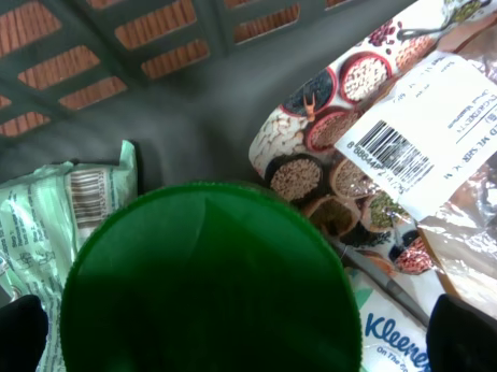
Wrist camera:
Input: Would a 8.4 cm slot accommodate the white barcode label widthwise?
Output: yes
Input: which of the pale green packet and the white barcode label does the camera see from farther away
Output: The pale green packet is farther.
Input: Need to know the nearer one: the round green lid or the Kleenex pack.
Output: Going with the round green lid.
